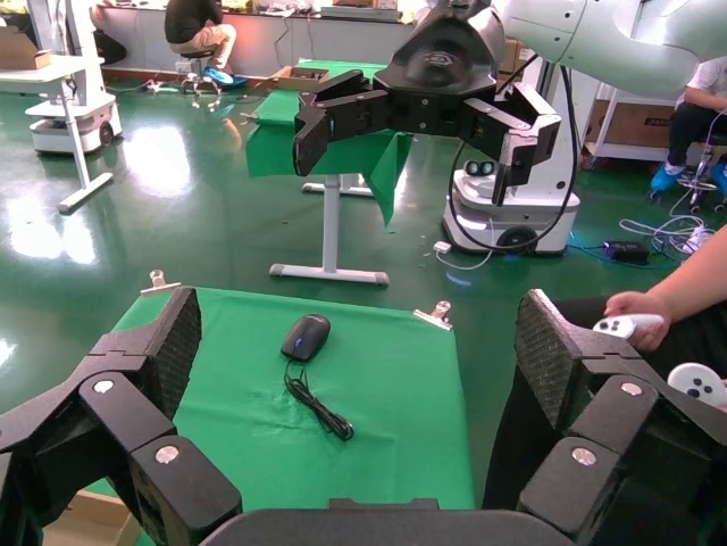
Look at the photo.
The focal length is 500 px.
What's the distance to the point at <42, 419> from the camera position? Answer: ~9 centimeters
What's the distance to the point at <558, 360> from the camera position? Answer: ~13 centimeters
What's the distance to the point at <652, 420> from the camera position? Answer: ~11 centimeters
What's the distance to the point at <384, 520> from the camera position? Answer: ~7 centimeters
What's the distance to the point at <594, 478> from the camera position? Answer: ~8 centimeters
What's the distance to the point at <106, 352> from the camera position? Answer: ~12 centimeters
